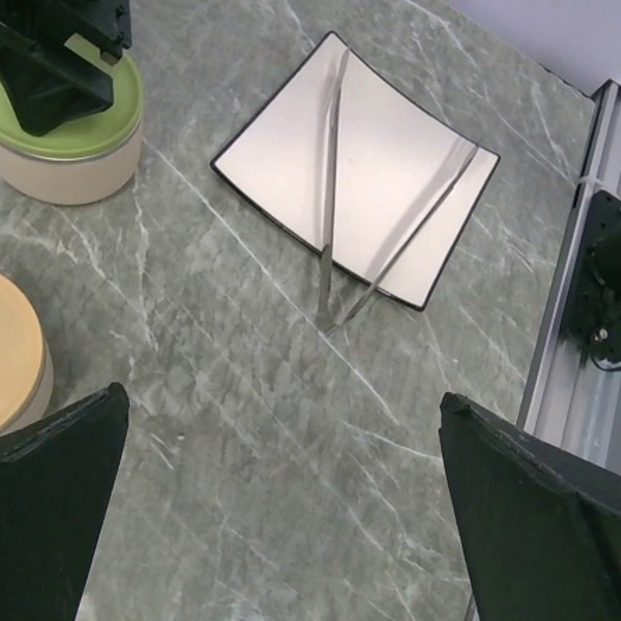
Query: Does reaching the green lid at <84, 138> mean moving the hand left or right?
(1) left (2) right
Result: (1) left
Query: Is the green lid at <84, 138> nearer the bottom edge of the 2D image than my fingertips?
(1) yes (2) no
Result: (2) no
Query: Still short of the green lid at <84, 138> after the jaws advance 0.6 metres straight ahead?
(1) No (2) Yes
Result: (1) No
